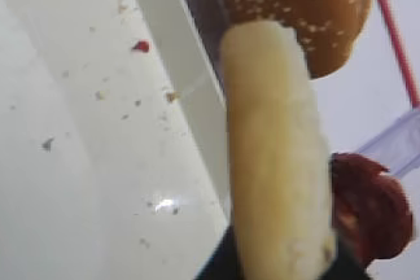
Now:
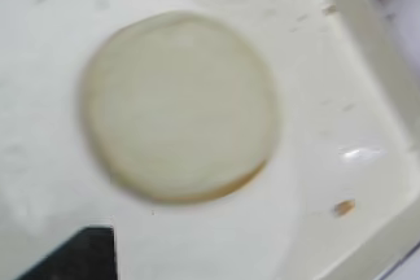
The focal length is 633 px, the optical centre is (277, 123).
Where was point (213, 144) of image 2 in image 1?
[6, 253]
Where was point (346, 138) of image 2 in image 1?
[175, 244]
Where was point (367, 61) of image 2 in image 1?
[208, 156]
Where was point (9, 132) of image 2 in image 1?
out of view
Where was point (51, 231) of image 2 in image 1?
out of view
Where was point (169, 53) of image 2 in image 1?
out of view
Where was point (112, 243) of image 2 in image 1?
on the gripper
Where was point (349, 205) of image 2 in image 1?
out of view
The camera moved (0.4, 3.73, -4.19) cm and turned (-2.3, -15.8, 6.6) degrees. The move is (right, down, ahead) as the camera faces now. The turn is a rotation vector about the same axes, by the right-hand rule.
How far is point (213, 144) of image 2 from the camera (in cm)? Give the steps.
In image 1: (6, 253)
Lens distortion: small
Without the rotation = (6, 253) rotated by (2.3, 15.8, -6.6) degrees = (210, 237)
Parallax in y = 237 - 144 = 93 px
Pixels from centre = 237 - 123 = 114 px
Depth = (focal length × move down - pixels from centre × move ahead) / parallax = (633 × 3.73 - 114 × (-4.19)) / 93 = (2361.09 - (-477.66)) / 93 = 2838.75 / 93 = 30.5 cm
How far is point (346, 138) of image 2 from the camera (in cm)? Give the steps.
In image 1: (175, 244)
Lens distortion: small
Without the rotation = (175, 244) rotated by (2.3, 15.8, -6.6) degrees = (364, 218)
Parallax in y = 218 - 138 = 80 px
Pixels from centre = 218 - 123 = 95 px
Depth = (focal length × move down - pixels from centre × move ahead) / parallax = (633 × 3.73 - 95 × (-4.19)) / 80 = (2361.09 - (-398.05)) / 80 = 2759.14 / 80 = 34.5 cm
